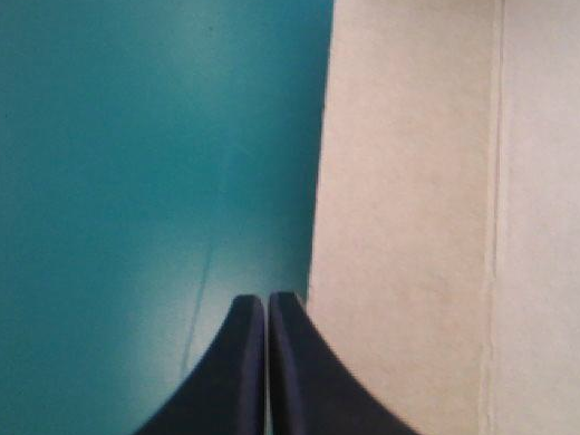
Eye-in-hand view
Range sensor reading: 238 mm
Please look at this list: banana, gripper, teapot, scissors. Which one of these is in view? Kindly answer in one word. Gripper
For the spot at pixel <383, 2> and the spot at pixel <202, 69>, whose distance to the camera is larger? the spot at pixel <202, 69>
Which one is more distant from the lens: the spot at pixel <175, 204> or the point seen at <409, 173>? the spot at pixel <175, 204>
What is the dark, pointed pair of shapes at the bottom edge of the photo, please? The gripper's fingers
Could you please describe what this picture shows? A close view from above of a dark two-fingered gripper over a teal surface and a flat, light brown, cardboard-like piece with a crease running along it.
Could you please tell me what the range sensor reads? 238 mm
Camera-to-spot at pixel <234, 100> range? 343 mm
